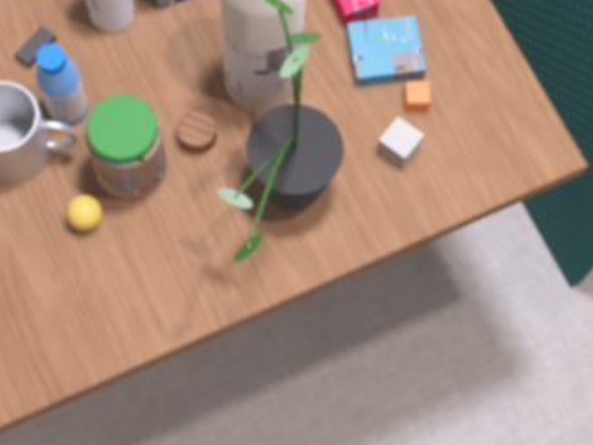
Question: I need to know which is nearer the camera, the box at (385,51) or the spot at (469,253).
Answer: box at (385,51)

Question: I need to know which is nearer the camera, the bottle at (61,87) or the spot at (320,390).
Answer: bottle at (61,87)

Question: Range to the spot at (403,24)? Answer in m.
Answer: 1.47

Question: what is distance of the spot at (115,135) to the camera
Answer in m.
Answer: 1.31

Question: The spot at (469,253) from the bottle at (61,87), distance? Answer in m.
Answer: 1.00

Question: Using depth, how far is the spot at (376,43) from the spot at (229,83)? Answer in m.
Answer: 0.18

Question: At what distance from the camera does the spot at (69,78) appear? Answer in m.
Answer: 1.34

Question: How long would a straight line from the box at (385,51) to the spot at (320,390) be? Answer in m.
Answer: 0.78

